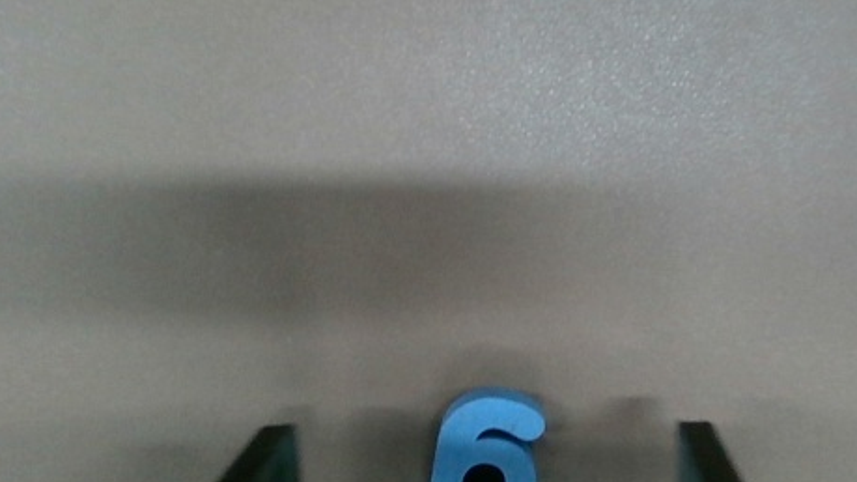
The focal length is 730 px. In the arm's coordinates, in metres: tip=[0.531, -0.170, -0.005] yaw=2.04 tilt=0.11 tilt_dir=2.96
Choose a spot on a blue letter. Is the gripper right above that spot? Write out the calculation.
Blue letter: at (484, 467)
Where the gripper would land: (488, 443)
Gap right in the image ≈ 0.000 m
Gap up in the image ≈ -0.005 m
Image right, in the arm's axes = (cos(yaw), sin(yaw)) = (cos(2.04), sin(2.04)) = (-0.452, 0.892)
Image up, in the arm's axes = (-sin(yaw), cos(yaw)) = (-0.892, -0.452)
Move = gap right · image right + gap up · image up = 0.000 · (-0.452, 0.892) + (-0.005) · (-0.892, -0.452) = (0.004, 0.002) m
Target = tip + move = (0.531, -0.170) + (0.004, 0.002) = (0.535, -0.168) m
Length of the move = √(0.004² + 0.002²) = 0.004 m
Lined up (within 0.02 m)? 0.004 < 0.02, so yes
